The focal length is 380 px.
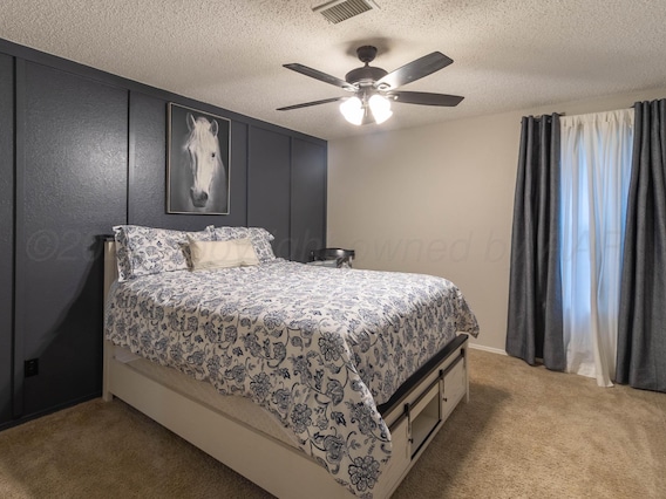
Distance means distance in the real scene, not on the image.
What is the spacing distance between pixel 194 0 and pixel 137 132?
138 centimetres

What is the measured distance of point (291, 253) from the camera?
177 inches

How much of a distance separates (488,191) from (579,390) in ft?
6.21

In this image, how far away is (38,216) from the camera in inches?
94.8

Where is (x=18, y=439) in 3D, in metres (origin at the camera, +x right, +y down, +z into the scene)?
(-1.83, 1.10, 2.16)

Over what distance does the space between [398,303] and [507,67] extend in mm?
1898

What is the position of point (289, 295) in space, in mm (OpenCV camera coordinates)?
(-238, 250, 2041)

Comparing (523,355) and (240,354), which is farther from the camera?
(523,355)

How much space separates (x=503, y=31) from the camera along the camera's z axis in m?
2.16

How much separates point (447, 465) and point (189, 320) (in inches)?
60.2

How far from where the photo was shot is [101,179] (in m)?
2.71

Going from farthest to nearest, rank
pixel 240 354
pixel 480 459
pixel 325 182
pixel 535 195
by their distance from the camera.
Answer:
pixel 325 182, pixel 535 195, pixel 480 459, pixel 240 354

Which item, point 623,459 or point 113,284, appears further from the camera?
point 113,284

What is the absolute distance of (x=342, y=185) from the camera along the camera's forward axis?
15.8ft

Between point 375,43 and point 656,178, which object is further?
point 656,178

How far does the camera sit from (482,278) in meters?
3.86

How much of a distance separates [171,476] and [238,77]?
8.55ft

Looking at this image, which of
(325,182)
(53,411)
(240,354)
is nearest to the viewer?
(240,354)

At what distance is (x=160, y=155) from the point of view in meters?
3.09

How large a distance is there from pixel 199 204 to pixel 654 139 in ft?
12.1

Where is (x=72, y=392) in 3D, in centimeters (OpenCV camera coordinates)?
(-181, 99, 259)

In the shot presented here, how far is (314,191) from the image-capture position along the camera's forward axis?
15.8ft

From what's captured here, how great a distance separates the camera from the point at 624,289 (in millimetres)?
3027
